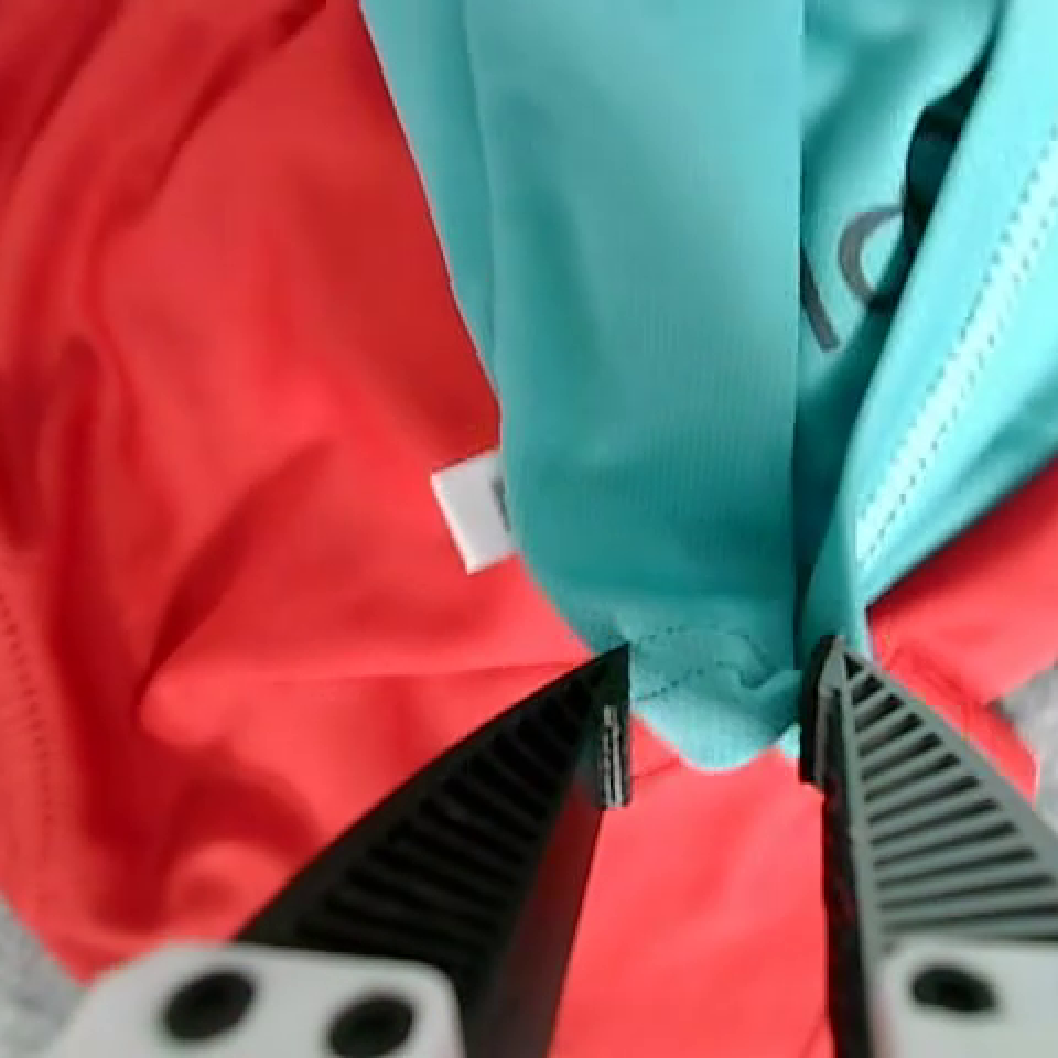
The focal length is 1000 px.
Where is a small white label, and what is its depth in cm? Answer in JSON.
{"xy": [474, 514], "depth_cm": 15.3}
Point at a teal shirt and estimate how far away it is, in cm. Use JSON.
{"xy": [657, 331], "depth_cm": 13.1}
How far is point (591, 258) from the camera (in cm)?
12.9
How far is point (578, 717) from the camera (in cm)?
11.7
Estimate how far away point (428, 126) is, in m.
0.13
